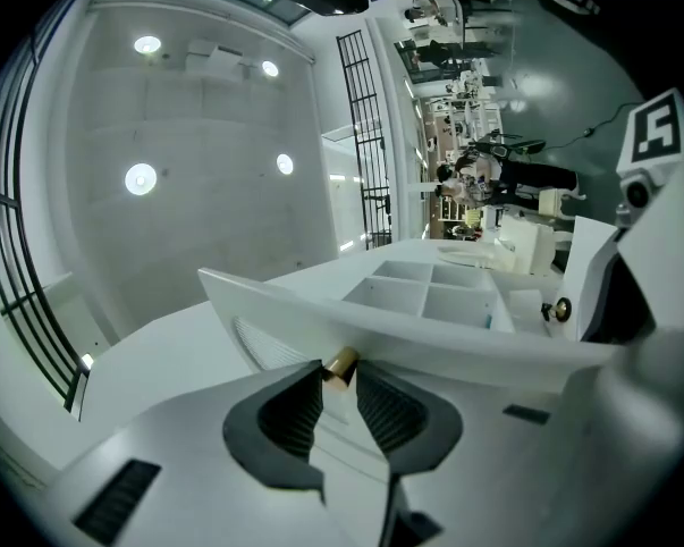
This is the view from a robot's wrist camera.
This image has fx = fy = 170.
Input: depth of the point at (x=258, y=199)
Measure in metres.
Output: I'd estimate 4.350 m.
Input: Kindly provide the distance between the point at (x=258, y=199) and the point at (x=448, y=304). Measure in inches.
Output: Roughly 203.1 in.
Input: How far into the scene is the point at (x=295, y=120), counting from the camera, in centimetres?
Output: 431.3 cm.
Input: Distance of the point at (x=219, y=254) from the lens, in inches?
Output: I'd say 148.1 in.
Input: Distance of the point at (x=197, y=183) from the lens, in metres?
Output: Depth: 3.005 m.
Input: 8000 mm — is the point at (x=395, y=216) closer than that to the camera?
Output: yes
